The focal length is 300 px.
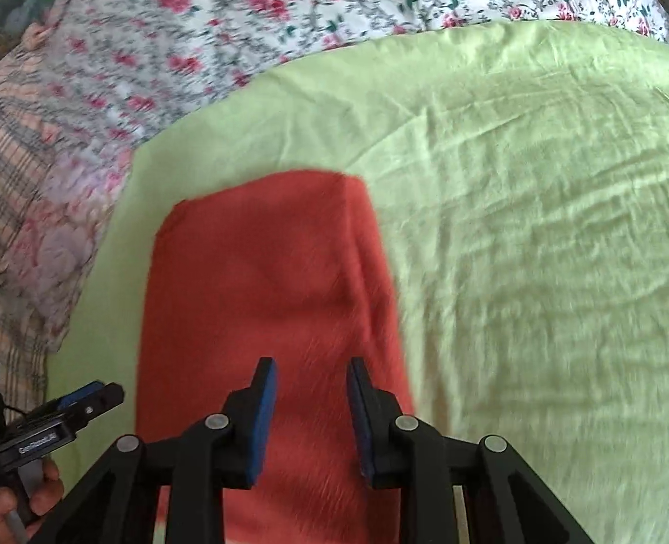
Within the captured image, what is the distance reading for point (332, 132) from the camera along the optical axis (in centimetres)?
26.5

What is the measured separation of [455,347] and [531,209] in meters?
0.111

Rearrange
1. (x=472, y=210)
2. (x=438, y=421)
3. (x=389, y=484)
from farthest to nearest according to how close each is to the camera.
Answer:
(x=472, y=210) → (x=438, y=421) → (x=389, y=484)

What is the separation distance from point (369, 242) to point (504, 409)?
131 millimetres

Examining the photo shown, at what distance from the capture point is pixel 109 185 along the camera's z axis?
466 mm

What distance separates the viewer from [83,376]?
0.333m

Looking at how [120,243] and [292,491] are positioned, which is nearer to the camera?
[292,491]

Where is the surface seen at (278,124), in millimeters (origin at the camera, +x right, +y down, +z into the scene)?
(-59, -165, 303)

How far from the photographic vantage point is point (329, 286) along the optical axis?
0.606 ft

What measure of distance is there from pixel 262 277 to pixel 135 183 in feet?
1.366

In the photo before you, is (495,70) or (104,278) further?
(104,278)

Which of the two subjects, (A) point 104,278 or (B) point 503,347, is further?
(A) point 104,278

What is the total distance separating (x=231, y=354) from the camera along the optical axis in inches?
7.36

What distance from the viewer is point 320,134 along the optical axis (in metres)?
0.270

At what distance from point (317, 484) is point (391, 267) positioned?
0.150 m

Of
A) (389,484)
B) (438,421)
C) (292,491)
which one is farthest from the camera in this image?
(438,421)

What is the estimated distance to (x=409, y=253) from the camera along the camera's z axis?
0.699 ft

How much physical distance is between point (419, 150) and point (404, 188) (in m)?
0.037

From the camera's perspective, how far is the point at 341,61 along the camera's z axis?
0.277 m

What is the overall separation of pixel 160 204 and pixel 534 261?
443 mm

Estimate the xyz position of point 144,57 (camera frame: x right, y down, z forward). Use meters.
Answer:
(-0.261, -0.316, 0.283)

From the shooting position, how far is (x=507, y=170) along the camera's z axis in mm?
192

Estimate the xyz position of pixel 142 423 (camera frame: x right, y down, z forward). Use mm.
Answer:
(-162, 128, 194)
